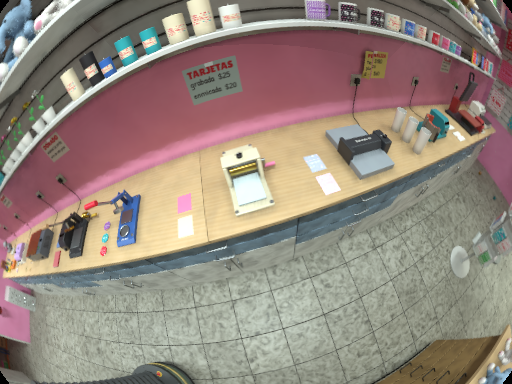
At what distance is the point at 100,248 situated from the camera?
2.513 ft

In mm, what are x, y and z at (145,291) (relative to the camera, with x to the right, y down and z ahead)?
(-991, 892, 1322)

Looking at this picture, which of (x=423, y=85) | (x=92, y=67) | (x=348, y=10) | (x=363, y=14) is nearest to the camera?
(x=92, y=67)

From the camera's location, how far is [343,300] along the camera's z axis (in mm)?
1199

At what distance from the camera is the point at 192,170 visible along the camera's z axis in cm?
99.2

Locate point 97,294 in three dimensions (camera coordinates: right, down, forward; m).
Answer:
(-1.681, 1.087, 1.278)

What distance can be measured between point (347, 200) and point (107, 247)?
1.282 m

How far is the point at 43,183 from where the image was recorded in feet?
2.561

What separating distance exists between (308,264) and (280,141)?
1013 millimetres

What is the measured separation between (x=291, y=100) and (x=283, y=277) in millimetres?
1285

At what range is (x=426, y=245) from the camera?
1.263m

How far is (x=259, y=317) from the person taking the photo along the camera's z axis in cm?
123.1

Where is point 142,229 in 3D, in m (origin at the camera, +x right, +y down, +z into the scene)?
(-0.564, 0.186, 0.807)

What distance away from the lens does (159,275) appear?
3.390 ft

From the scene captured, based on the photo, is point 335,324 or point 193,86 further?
point 335,324

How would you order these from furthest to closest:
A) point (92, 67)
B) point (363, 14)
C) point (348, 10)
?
point (363, 14) > point (348, 10) > point (92, 67)

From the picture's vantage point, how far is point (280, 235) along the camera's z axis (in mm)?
945

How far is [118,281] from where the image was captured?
1.018 metres

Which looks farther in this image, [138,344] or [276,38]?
[138,344]

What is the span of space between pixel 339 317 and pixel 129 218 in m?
1.572

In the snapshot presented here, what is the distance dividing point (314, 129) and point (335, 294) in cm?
123.1

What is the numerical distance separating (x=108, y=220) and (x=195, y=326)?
3.514 feet

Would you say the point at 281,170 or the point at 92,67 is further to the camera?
the point at 281,170
